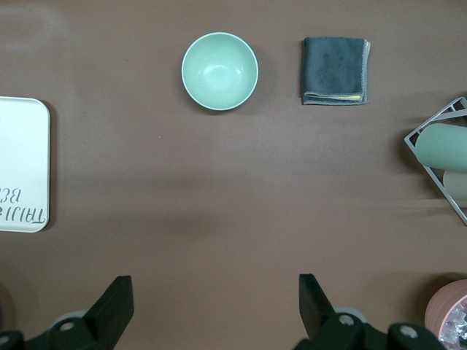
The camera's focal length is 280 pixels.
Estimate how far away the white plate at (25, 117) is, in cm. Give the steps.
Actual span: about 26.6 cm
Edges: (25, 98), (25, 231)
Span in pixels = 231 - 98 = 133 px
Distance = focal length * actual span / span in pixels = 280 * 26.6 / 133 = 56.0 cm
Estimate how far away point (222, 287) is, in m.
0.579
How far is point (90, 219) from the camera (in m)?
0.571
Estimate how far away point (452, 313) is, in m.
0.516
